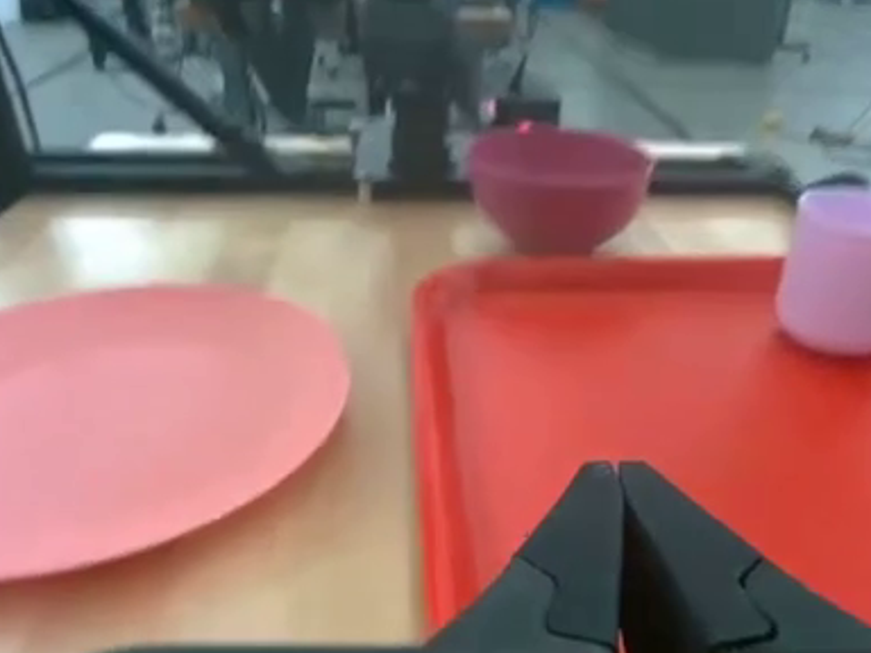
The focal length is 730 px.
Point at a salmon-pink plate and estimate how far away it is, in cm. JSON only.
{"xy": [85, 420], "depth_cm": 38.3}
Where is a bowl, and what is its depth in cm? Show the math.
Location: (554, 187)
Opposite edges: (469, 181), (640, 202)
Size in pixels = √((640 - 469)² + (202 - 181)²) = 172 px
True size ≈ 13.6 cm
Distance from the camera = focal length · true size / size in pixels = 730 · 13.6 / 172 = 57.7 cm
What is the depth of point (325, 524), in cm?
33.5
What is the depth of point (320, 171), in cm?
67.8
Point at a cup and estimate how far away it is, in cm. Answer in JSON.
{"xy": [856, 266], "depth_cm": 45.4}
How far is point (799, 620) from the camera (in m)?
0.062
